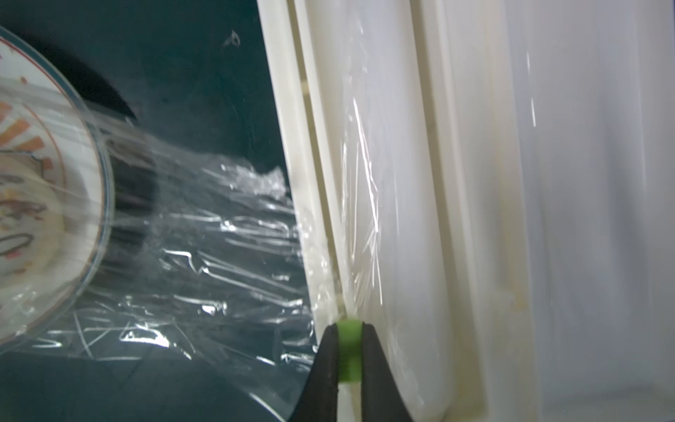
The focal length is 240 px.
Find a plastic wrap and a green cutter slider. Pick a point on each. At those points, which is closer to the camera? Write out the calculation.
Plastic wrap: at (179, 245), depth ≈ 16.3 cm
Green cutter slider: at (350, 359), depth ≈ 8.5 cm
Comparison: 8.5 < 16.3
Closer: green cutter slider
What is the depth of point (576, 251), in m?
0.145
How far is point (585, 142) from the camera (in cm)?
14.0
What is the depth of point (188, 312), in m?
0.167
